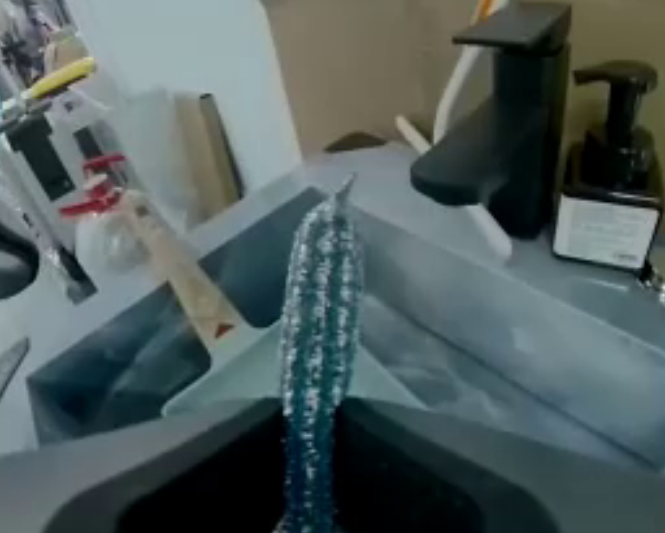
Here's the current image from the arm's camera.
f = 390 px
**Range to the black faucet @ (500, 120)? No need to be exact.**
22 cm

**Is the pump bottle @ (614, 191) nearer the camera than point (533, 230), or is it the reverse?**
the pump bottle @ (614, 191)

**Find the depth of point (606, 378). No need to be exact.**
26 cm

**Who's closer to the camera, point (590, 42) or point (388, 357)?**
point (590, 42)

